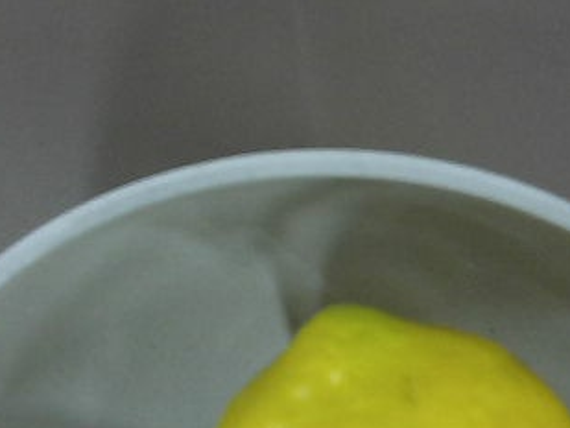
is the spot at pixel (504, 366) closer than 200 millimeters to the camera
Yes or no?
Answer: Yes
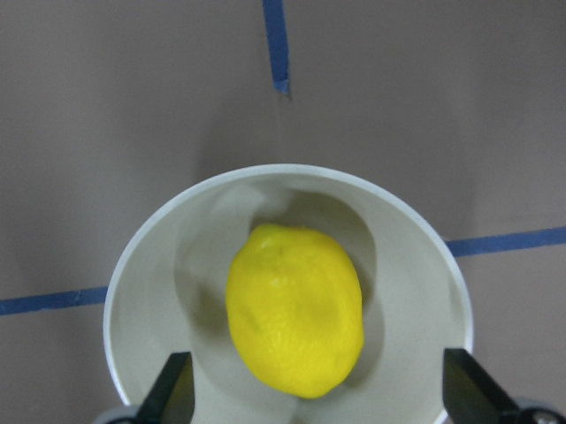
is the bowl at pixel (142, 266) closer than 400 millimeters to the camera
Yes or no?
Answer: Yes
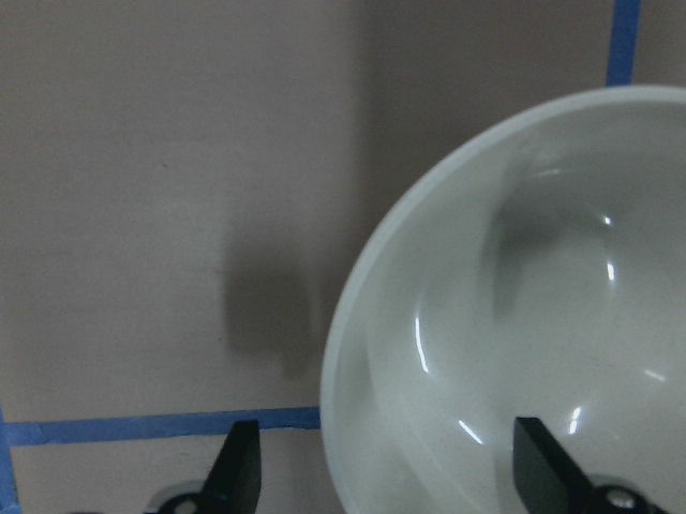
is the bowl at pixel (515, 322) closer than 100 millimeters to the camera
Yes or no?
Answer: No
